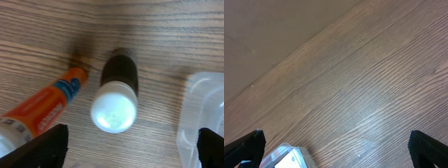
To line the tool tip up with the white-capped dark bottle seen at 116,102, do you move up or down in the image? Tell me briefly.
Head up to aim at the white-capped dark bottle seen at 116,102.
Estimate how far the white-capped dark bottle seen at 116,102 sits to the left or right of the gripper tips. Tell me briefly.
From here, 9 mm to the left.
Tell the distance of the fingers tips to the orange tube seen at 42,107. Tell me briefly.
I estimate 69 mm.
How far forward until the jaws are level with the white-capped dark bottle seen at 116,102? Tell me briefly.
Around 14 mm forward.
